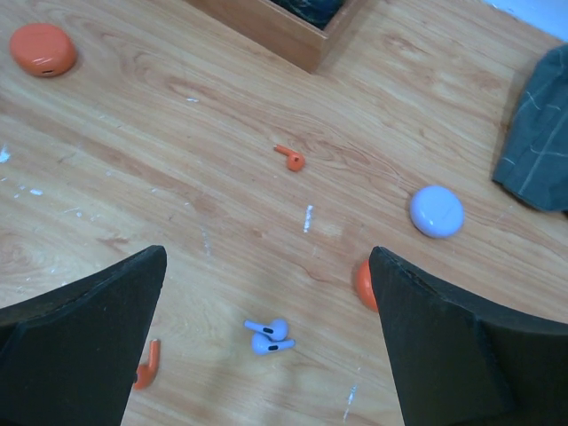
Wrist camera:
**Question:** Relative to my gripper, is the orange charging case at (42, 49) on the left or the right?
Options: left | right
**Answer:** left

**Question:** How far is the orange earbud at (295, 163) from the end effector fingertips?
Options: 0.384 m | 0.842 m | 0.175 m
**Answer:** 0.175 m

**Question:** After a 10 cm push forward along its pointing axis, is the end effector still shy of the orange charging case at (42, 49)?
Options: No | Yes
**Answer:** Yes

